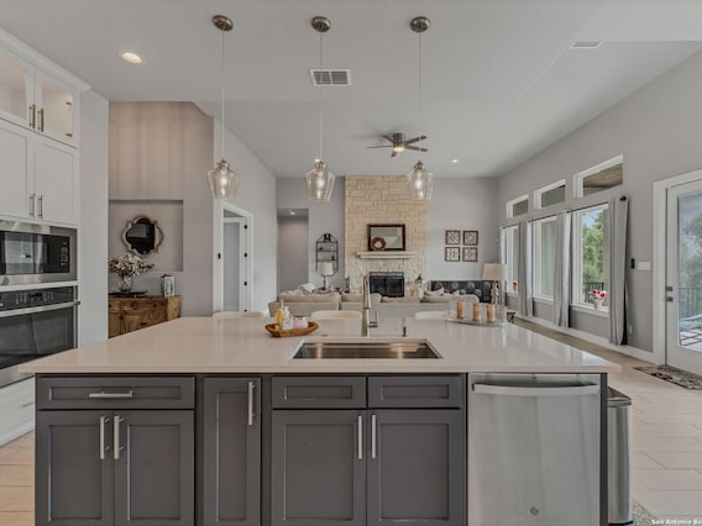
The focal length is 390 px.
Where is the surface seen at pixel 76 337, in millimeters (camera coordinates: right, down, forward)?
(-2324, 633, 3369)

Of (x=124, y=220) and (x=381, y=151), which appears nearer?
(x=124, y=220)

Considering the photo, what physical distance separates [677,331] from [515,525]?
4091mm

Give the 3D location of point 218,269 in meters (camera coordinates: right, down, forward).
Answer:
(-1.88, 0.10, 5.58)

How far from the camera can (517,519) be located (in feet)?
5.17

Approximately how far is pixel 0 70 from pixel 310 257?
6.86m

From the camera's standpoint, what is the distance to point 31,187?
2.97 metres

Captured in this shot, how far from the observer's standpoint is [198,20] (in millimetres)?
2574

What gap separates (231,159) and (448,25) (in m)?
4.54

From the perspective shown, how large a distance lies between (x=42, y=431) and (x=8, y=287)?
167 centimetres

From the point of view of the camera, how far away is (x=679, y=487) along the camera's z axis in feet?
7.17

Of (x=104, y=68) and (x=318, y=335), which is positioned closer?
(x=318, y=335)

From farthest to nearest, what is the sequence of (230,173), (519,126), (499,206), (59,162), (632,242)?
(499,206), (519,126), (632,242), (59,162), (230,173)

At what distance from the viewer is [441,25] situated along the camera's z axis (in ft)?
8.43

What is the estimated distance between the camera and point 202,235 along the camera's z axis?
17.9 feet

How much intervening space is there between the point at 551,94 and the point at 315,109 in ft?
9.79

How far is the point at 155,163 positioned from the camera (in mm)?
5513

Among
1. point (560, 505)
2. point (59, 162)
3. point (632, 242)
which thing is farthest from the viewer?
point (632, 242)

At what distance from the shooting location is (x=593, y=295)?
5976 millimetres

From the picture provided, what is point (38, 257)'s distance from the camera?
3.03 metres

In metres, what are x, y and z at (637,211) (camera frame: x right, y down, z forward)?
(3.65, -0.65, 4.85)

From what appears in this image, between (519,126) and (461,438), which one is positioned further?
(519,126)

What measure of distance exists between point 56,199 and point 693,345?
6.30m
